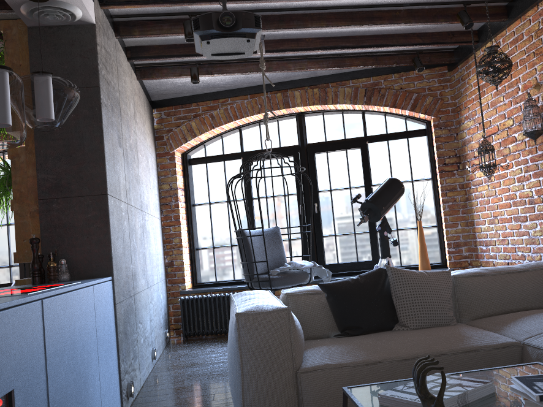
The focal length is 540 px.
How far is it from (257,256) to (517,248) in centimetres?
226

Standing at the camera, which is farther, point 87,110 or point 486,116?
point 486,116

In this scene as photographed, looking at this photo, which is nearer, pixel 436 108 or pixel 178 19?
pixel 178 19

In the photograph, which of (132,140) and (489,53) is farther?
(132,140)

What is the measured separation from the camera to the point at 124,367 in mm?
3384

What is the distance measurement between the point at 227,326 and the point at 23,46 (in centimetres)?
342

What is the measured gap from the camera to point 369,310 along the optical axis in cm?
304

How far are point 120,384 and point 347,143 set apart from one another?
12.5 feet

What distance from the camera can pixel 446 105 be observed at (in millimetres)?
5670

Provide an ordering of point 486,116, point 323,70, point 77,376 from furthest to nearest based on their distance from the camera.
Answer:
point 323,70 > point 486,116 > point 77,376

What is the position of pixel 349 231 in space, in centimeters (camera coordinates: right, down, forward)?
(621, 224, 4334)

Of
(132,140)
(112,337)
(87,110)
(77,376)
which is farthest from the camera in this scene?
(132,140)

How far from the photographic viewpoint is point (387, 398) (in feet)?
5.54

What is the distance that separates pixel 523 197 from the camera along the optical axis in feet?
14.8

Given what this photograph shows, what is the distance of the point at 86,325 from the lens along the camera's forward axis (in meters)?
2.62

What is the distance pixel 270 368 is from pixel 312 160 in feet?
13.1

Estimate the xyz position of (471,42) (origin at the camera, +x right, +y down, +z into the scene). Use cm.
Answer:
(183, -147, 494)

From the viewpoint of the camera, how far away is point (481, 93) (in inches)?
199

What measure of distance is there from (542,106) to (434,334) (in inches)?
91.0

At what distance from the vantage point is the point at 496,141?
16.0ft

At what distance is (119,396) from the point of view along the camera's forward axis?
3.22 meters

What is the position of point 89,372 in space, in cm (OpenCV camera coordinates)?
(-86, 81, 261)

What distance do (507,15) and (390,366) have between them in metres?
3.31
